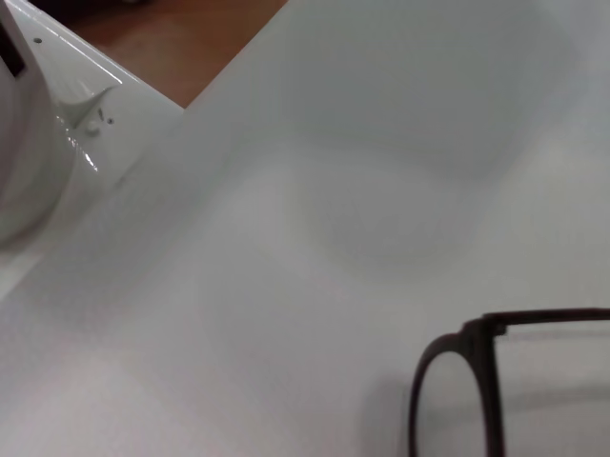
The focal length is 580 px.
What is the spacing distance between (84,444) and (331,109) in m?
0.135

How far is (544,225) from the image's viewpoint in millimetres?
216

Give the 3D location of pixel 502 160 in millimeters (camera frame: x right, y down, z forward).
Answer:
(72, -26, 218)

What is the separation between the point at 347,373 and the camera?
0.630 ft

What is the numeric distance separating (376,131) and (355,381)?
0.290 feet

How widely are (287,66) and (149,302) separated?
96mm

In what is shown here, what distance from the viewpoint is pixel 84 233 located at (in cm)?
18.4

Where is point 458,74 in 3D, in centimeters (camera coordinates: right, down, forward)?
(5.6, -5.9, 22.0)

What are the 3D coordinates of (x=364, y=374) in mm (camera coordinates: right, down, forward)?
(18, 48, 193)

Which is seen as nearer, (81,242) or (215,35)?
(81,242)

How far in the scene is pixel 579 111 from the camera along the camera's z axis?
0.228 m

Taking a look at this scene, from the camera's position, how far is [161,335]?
0.183m

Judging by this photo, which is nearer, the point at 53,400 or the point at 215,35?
the point at 53,400

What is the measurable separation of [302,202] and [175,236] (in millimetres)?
44

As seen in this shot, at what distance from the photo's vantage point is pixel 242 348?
0.187 meters

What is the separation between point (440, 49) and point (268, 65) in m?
0.067

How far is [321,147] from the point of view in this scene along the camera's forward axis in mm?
205

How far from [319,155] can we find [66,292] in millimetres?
94

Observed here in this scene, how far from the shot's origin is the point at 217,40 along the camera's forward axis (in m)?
0.783

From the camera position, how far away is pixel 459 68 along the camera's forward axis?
0.221 meters
